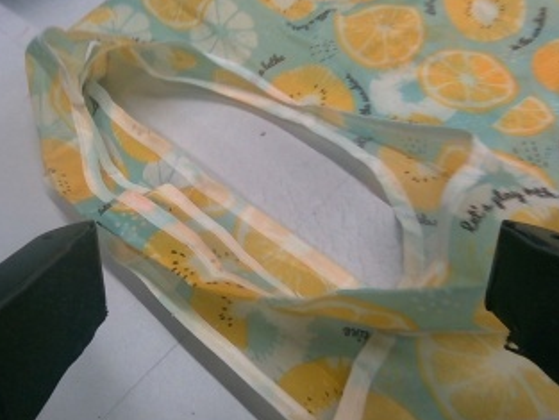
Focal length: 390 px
Operator: Which would the camera see as farther away: the orange-print tote bag at column 381, row 176 or the point at column 81, row 306?
Robot: orange-print tote bag at column 381, row 176
Operator: How much distance separates the camera from the point at column 479, row 117? Measure in centimeters. Digits only.
Robot: 20.0
Operator: Quick one: depth of the point at column 400, row 124? Measure in centimeters. Digits only.
Robot: 18.9
Operator: From the orange-print tote bag at column 381, row 176, how far is the point at column 81, row 306? Measure in centimeters. Digits only.
Robot: 14.2
Operator: distance from camera to the point at column 4, row 84? Measure in centimeters. Digits only.
Robot: 24.4
Operator: Find the depth of the point at column 420, row 152. Measure in centimeters. Digits only.
Robot: 18.5
Operator: Compare the point at column 116, row 75 with the point at column 38, row 104: which one is closer to the camera?
Robot: point at column 38, row 104
